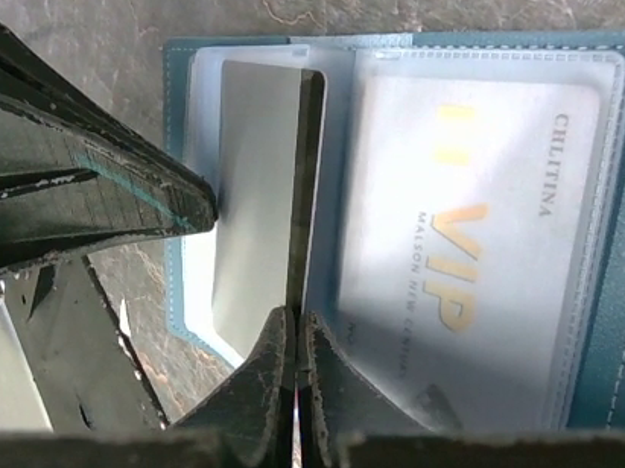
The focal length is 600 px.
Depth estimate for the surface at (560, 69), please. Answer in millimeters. The depth is 102 mm.
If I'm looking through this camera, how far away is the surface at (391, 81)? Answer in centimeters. It's roughly 13.0 cm from the lens.
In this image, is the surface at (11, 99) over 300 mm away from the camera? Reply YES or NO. NO
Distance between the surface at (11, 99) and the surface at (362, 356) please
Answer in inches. I get 4.2 in.
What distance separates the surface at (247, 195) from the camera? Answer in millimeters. Depth: 165 mm.
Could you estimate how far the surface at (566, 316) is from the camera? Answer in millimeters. Roughly 107 mm.
